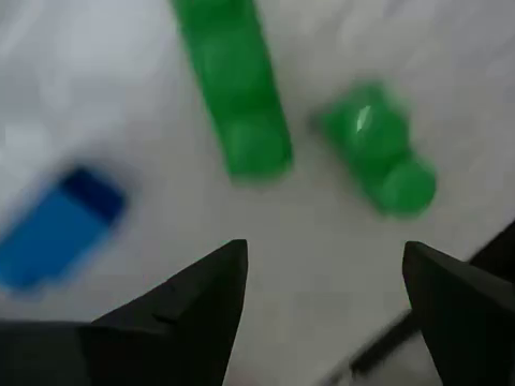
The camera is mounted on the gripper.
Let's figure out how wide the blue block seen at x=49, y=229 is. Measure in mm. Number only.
26
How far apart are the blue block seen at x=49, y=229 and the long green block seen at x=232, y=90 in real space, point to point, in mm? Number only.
89
